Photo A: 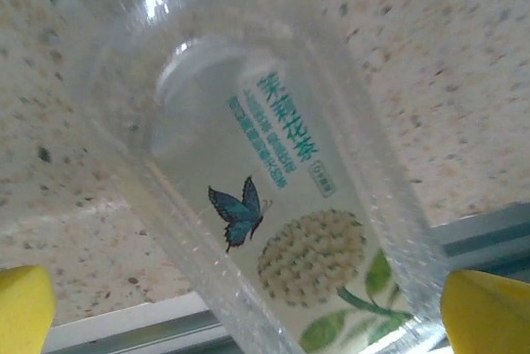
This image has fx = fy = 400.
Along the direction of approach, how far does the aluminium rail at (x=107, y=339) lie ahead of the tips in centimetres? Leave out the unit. 3.2
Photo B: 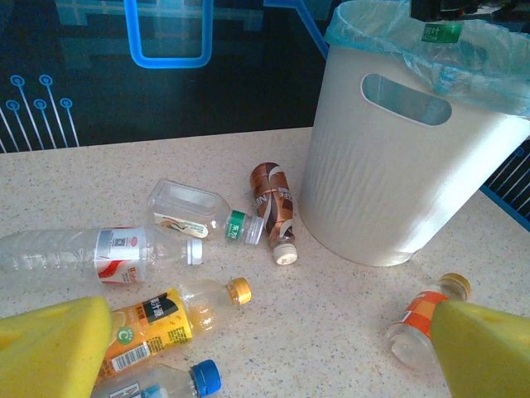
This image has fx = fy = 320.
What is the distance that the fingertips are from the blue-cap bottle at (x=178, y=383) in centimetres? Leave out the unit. 25.9
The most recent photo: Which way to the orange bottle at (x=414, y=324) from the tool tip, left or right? right
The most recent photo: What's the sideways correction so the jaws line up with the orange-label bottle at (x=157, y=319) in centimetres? left 11.2
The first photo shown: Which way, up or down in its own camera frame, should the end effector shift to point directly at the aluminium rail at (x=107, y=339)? down
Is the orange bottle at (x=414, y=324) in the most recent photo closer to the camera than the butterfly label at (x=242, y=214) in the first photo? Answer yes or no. no
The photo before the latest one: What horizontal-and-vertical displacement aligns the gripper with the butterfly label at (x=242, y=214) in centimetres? left 0.1; up 2.5
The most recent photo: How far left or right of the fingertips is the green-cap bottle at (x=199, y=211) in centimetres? left 9.7
